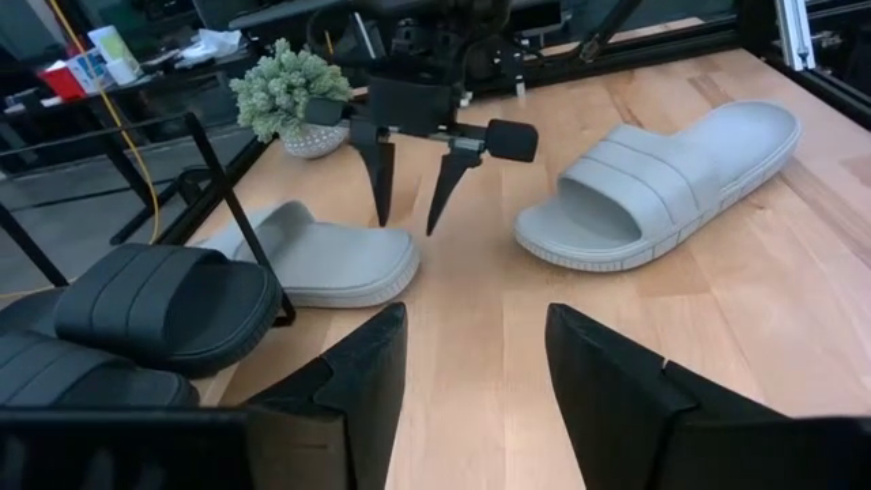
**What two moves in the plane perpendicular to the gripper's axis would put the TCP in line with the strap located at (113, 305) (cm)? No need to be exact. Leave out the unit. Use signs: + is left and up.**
(22, -7)

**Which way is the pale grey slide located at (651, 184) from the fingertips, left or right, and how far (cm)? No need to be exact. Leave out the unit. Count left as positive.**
-14

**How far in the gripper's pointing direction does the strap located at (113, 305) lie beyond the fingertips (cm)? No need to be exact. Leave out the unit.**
15

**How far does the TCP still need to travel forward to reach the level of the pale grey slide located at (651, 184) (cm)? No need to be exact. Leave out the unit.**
22

